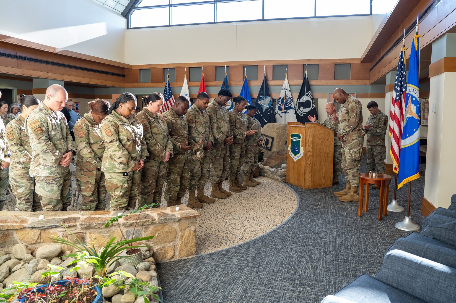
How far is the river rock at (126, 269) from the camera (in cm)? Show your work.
Opposite edges: (116, 268), (137, 272)
True size ≈ 15.8 cm
Apparent size = √((137 - 116)² + (272 - 268)²) = 21 px
Focal length ≈ 330 px
Depth = focal length × true size / apparent size = 330 × 15.8 / 21 = 248.3 cm
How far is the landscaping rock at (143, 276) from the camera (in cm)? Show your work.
Opposite edges: (135, 276), (151, 276)
True size ≈ 11.8 cm
Apparent size = 151 - 135 = 16 px
Depth = focal length × true size / apparent size = 330 × 11.8 / 16 = 243.4 cm
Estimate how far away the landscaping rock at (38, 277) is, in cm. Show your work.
Opposite edges: (30, 278), (49, 278)
True size ≈ 13.3 cm
Apparent size = 49 - 30 = 19 px
Depth = focal length × true size / apparent size = 330 × 13.3 / 19 = 231.0 cm
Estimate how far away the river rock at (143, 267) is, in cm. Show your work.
Opposite edges: (135, 267), (150, 265)
True size ≈ 11.2 cm
Apparent size = √((150 - 135)² + (267 - 265)²) = 15 px
Depth = focal length × true size / apparent size = 330 × 11.2 / 15 = 246.4 cm
